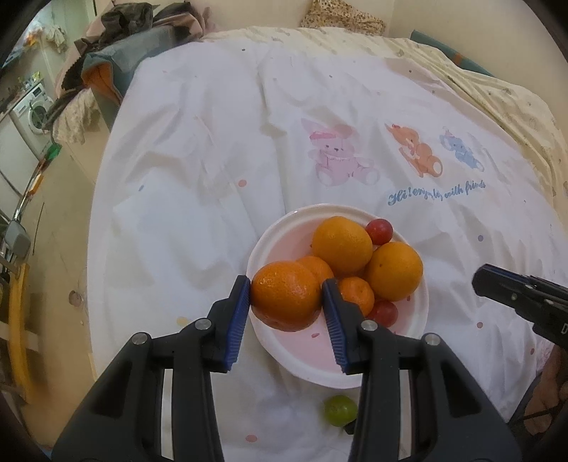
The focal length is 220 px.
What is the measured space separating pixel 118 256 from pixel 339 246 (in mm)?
242

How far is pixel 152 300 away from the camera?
17.3 centimetres

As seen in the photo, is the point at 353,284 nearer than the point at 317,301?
No

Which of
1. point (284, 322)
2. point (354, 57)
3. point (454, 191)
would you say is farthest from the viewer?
point (354, 57)

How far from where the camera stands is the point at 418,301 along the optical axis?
0.20 meters

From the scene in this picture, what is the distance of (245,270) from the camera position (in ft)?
0.68

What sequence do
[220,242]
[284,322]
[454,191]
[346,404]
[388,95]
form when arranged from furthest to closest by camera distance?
[388,95]
[454,191]
[220,242]
[346,404]
[284,322]

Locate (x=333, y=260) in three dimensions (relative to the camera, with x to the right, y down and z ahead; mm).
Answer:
(45, 30, 201)

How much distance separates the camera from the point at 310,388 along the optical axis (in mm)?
163

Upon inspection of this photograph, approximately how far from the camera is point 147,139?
26.1 centimetres

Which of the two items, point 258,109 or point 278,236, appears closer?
point 278,236

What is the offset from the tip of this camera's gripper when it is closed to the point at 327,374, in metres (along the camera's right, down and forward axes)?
(0.036, 0.090, 0.023)

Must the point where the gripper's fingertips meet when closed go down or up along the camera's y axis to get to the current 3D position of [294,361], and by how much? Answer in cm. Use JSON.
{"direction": "down", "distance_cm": 7.6}

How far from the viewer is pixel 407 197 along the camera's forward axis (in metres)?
0.27

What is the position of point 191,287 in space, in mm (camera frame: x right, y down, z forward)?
(-90, 57, 190)

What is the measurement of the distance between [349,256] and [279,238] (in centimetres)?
7.3

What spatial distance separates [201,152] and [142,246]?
0.16 m

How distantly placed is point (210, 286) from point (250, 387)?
0.10 meters

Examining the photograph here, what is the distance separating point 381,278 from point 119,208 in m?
0.32

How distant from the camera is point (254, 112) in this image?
342 mm

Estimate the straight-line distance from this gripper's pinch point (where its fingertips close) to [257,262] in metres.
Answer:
0.08

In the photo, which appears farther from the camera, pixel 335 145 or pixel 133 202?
pixel 335 145

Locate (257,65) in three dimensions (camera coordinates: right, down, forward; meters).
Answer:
(-0.071, -0.405, 0.433)

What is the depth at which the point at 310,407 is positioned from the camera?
153 mm

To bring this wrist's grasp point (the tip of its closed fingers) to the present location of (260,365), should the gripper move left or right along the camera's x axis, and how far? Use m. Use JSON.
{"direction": "left", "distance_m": 0.022}

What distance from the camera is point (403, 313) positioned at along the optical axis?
20.1cm

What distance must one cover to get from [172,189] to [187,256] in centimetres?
9.7
